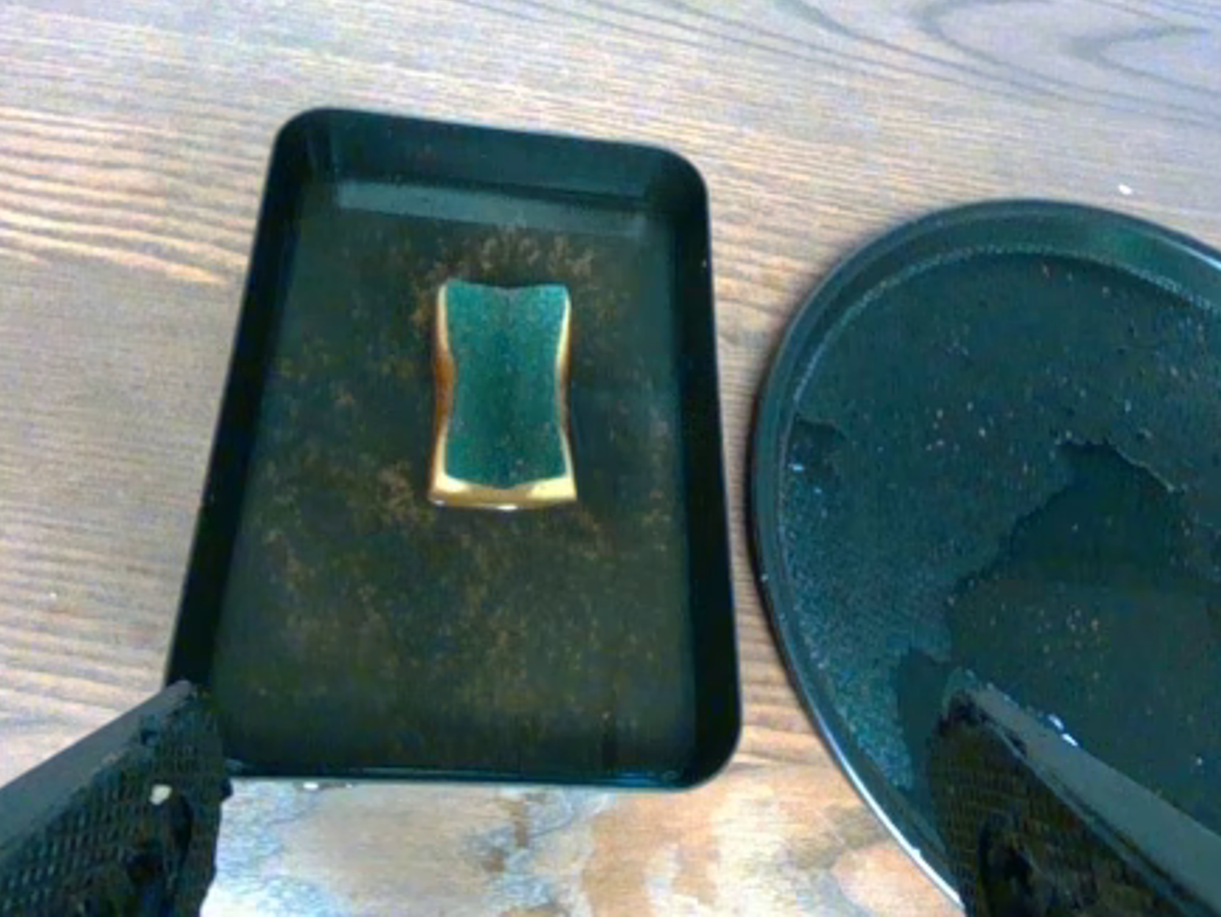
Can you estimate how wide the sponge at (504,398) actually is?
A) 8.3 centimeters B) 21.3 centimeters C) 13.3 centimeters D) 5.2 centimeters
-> D
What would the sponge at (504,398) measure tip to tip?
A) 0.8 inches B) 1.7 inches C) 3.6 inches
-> C
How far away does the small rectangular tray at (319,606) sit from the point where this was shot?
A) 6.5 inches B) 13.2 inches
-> B
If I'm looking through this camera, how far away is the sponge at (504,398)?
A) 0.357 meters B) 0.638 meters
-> A
